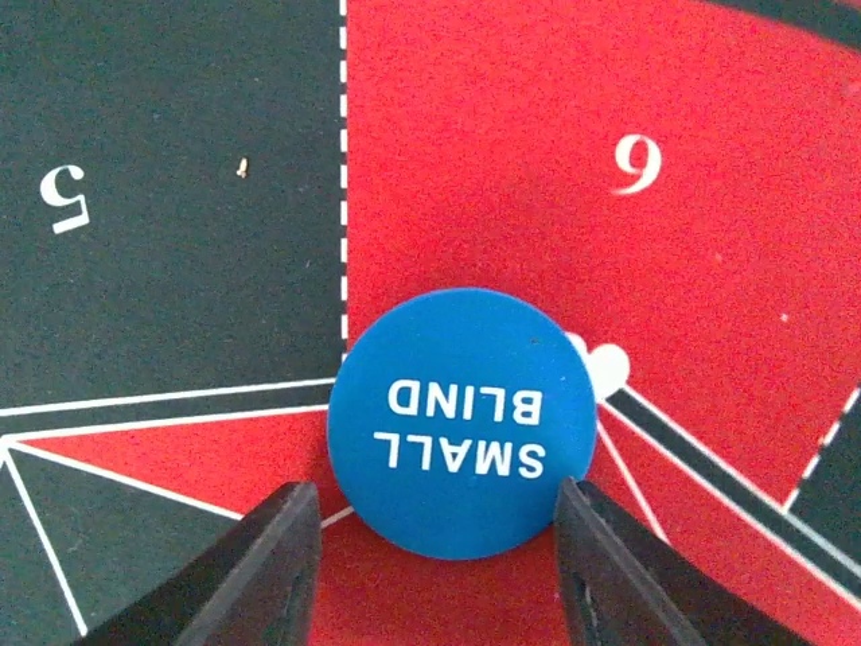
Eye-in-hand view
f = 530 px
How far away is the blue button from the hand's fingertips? about 2 cm
